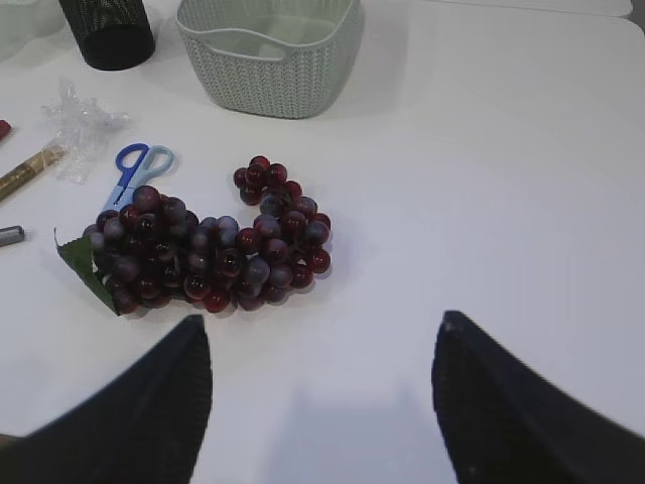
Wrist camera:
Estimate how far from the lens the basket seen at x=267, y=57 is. 431 mm
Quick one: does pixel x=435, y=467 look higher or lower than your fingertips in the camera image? lower
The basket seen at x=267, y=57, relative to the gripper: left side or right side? left
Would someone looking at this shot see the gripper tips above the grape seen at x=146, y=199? no
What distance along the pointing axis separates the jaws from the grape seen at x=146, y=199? 212 mm
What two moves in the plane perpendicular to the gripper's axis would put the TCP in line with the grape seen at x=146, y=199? left by 112 mm; down by 50 mm
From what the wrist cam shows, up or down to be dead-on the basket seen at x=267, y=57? up
